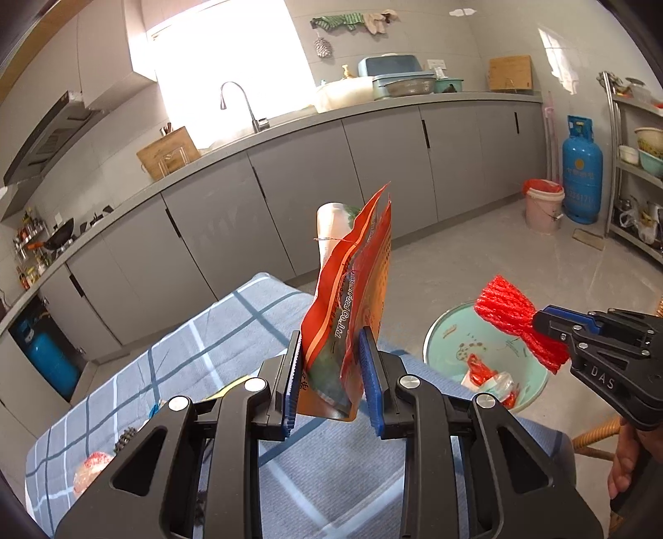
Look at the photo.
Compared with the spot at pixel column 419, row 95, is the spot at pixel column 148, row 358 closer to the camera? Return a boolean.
true
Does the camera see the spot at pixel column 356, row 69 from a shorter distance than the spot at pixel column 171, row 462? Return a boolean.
false
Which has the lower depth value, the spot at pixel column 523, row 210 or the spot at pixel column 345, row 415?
spot at pixel column 345, row 415
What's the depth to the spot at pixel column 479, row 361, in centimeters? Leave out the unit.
46.0
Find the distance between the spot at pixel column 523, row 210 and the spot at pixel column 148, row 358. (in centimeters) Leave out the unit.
195.3
